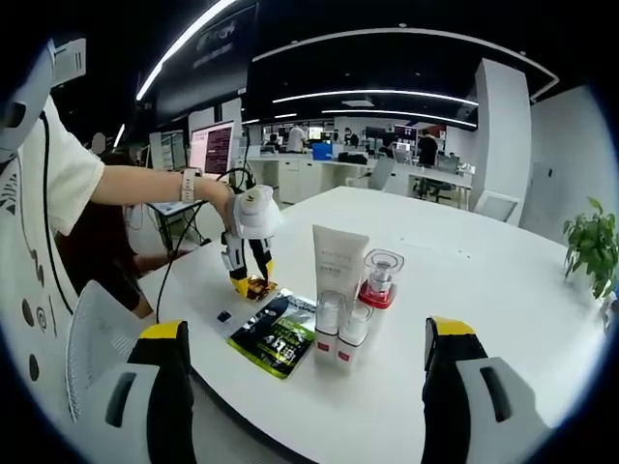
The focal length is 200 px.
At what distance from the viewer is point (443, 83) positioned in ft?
8.341

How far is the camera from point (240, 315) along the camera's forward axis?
1.080 feet

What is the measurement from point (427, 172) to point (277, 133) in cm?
400.6

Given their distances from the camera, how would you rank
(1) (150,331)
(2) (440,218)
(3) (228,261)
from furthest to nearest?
(2) (440,218)
(3) (228,261)
(1) (150,331)

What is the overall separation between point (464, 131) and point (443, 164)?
214.0cm

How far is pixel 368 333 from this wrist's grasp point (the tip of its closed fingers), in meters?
0.108

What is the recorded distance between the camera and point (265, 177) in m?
3.558

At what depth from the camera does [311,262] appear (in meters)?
0.486

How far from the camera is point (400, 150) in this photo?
318.2 cm

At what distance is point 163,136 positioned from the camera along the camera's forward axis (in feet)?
13.443

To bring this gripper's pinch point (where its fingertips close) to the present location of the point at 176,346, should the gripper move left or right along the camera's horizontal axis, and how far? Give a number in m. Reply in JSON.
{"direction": "left", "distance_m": 0.070}

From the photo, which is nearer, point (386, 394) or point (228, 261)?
point (386, 394)

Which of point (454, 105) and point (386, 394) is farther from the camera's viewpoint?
point (454, 105)

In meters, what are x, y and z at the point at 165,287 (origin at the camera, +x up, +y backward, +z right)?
(-0.126, -0.378, -0.324)

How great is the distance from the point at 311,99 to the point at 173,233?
458.7 centimetres

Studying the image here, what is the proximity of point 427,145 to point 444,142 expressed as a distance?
1.619 meters

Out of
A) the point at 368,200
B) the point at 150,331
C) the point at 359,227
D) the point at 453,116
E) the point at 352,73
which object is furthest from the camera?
the point at 453,116

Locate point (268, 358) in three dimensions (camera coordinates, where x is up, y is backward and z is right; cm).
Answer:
(-18.0, -25.1, -5.5)

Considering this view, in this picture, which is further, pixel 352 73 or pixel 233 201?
pixel 352 73

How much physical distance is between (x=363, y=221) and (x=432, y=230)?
0.270 m

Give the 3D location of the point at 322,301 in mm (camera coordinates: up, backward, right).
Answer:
(-72, -208, 17)

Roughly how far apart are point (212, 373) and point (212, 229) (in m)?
2.040

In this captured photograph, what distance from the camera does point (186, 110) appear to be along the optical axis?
0.559 m

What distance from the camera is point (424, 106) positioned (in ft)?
12.390

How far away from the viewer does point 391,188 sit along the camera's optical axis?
216.2 cm

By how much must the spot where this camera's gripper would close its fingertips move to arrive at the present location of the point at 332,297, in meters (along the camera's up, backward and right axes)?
(-0.014, -0.084, 0.016)

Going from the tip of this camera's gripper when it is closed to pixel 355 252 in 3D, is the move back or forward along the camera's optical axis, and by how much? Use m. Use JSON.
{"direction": "forward", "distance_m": 0.072}
